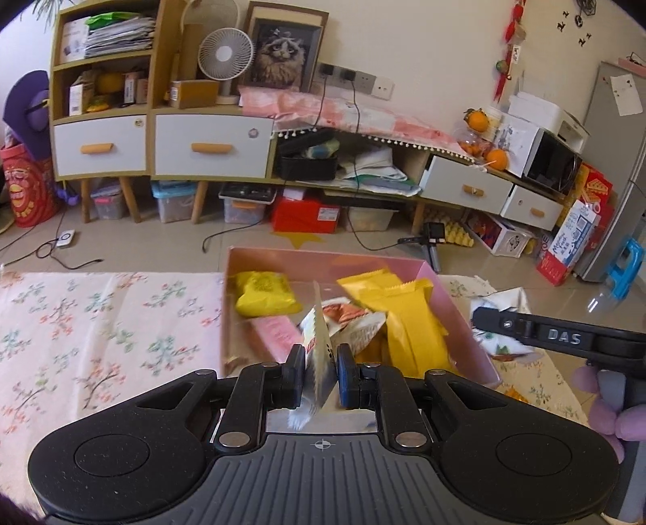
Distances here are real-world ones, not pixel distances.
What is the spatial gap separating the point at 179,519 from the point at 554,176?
170.7 centimetres

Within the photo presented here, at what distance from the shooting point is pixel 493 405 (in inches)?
2.80

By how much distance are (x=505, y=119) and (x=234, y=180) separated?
49.50 inches

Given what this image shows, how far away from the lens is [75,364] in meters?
0.205

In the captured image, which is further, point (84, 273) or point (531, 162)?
point (531, 162)

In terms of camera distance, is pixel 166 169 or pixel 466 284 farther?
pixel 166 169

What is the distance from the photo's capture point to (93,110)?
24.73 inches

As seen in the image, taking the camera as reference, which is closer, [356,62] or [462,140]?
[356,62]

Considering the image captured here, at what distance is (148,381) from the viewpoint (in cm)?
22.2

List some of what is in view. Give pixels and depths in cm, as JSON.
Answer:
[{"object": "floral tablecloth", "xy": [101, 315], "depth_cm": 25.5}, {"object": "pink packet", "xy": [275, 333], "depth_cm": 25.9}, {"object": "pink box", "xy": [452, 319], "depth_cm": 32.9}]

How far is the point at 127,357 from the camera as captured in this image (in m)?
0.233

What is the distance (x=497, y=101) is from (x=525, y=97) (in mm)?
158

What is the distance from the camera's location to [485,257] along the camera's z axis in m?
1.298

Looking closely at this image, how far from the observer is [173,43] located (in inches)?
25.16

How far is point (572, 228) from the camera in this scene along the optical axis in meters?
1.142

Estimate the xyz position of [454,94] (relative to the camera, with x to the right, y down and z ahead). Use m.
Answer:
(0.587, -0.834, 1.080)

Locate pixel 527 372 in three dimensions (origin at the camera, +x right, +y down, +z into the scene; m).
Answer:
(0.272, 0.124, 0.322)

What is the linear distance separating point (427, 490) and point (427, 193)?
1133mm
